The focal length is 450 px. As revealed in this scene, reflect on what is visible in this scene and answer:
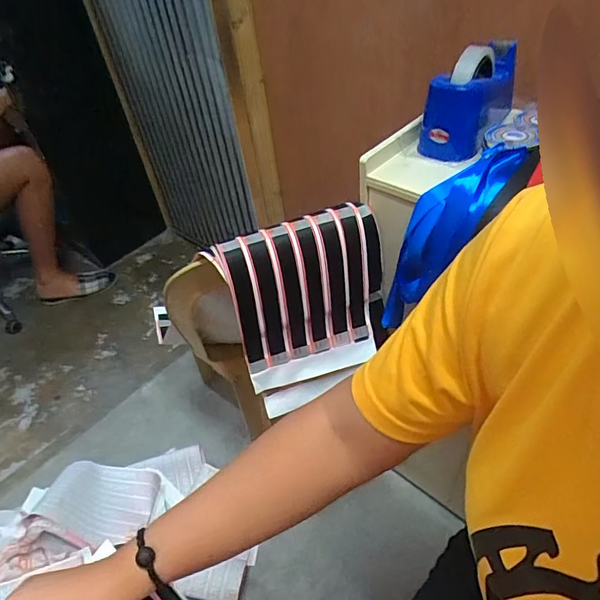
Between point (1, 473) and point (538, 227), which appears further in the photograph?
point (1, 473)

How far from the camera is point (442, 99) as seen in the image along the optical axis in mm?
634

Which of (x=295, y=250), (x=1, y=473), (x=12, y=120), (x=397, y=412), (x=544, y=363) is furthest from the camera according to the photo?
(x=12, y=120)

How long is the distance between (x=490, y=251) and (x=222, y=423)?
45.88 inches

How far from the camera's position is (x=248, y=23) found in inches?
54.27

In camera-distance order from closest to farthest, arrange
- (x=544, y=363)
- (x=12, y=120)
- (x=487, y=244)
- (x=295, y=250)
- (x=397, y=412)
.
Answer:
1. (x=544, y=363)
2. (x=487, y=244)
3. (x=397, y=412)
4. (x=295, y=250)
5. (x=12, y=120)

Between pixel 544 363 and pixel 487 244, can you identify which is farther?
pixel 487 244

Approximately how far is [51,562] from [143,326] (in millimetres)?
918

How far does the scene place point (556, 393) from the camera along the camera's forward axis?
0.247m

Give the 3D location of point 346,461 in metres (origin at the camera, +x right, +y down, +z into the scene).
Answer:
(0.040, 0.140, 0.391)

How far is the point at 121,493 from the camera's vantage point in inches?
40.68

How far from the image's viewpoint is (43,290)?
1.769 m

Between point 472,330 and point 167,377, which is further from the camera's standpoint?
point 167,377

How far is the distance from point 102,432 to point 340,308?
91.0 cm

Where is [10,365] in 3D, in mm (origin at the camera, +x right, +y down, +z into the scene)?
(-1013, 229, 1584)

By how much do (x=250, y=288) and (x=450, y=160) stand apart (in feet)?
1.149

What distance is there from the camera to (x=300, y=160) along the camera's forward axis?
155.8 centimetres

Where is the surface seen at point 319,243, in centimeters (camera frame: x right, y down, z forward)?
(2.9, -8.3, 65.9)

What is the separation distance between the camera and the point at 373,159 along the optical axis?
65.3 centimetres

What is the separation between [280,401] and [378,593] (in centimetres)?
54.9

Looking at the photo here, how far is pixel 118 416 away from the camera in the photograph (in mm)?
1312

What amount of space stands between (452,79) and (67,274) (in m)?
1.632

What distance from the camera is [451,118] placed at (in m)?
0.637
